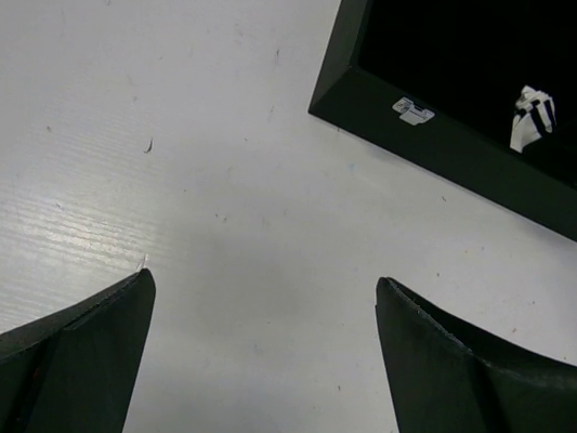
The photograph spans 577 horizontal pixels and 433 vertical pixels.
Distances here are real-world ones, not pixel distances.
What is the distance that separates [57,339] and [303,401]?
27.5cm

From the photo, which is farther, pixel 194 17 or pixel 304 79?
pixel 304 79

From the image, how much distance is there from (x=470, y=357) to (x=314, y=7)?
40.0 cm

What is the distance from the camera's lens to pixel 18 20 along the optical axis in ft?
1.01

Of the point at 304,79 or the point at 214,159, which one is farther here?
the point at 304,79

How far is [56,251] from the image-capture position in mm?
285

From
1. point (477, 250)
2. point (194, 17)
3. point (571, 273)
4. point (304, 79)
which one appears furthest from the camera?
point (571, 273)

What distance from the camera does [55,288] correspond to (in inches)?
11.01

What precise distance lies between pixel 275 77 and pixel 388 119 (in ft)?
0.34

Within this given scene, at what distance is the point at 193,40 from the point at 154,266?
0.19 metres

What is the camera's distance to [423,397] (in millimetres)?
98

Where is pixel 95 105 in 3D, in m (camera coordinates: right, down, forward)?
(-0.144, -0.083, 0.315)

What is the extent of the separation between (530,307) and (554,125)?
7.26 inches

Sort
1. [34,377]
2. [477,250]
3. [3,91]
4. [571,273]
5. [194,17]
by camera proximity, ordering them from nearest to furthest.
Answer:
[34,377], [3,91], [194,17], [477,250], [571,273]

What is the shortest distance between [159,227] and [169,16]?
0.18m

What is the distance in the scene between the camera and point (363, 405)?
0.34m

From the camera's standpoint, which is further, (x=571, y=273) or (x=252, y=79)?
(x=571, y=273)

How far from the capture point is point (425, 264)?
395 millimetres

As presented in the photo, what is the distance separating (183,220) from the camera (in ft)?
1.05

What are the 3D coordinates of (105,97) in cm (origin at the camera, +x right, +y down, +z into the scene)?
(-13.8, -8.9, 31.9)

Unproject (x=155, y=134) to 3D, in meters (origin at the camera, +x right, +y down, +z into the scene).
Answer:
(-0.103, -0.063, 0.327)

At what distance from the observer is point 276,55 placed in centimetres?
38.2

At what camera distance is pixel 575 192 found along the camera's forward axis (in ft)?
1.25
